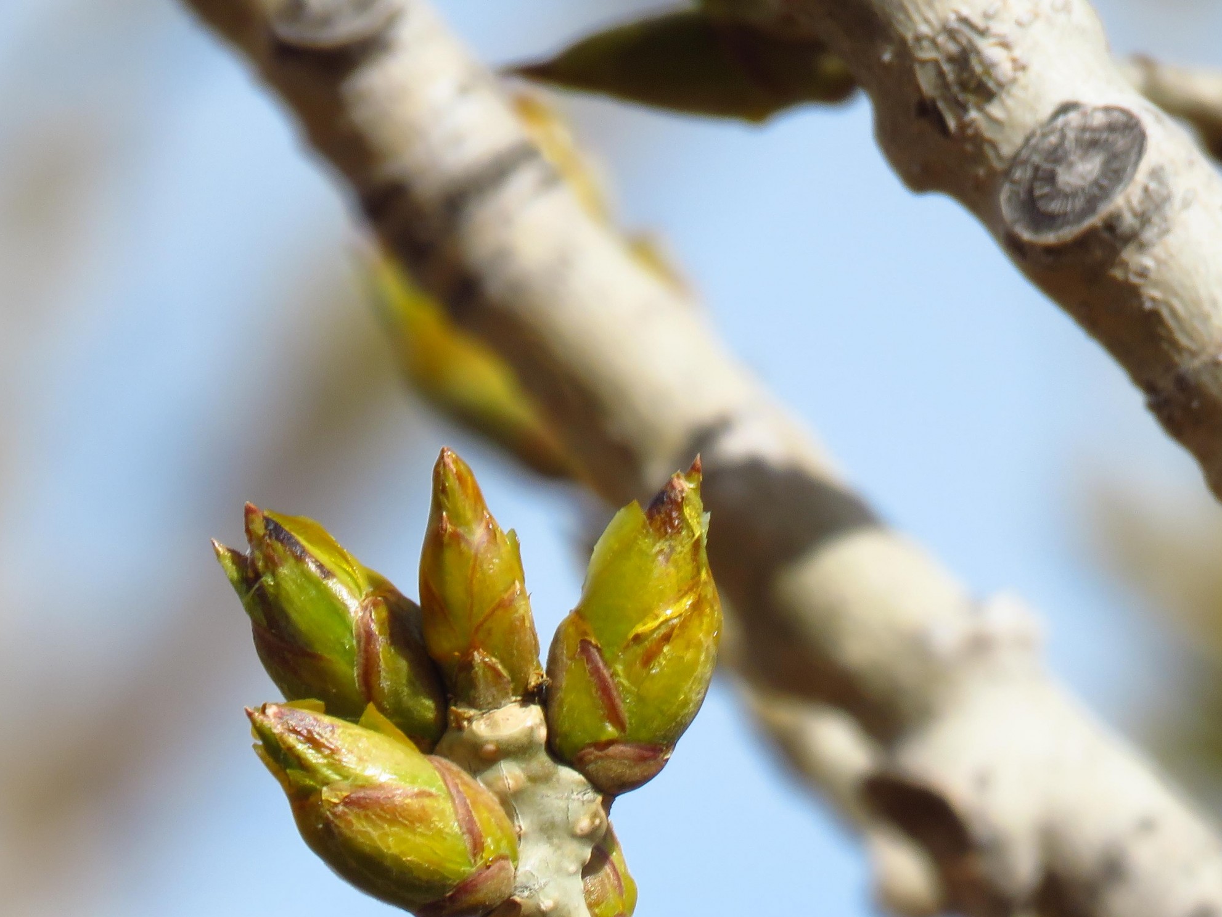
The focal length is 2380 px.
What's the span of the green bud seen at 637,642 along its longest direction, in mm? approx. 17 millimetres
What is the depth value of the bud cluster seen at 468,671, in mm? approx. 120 millimetres
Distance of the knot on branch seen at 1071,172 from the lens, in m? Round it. approx. 0.12 metres
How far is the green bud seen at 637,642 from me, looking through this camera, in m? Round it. approx. 0.12 metres
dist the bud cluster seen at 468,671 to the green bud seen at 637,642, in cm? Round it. approx. 1 centimetre
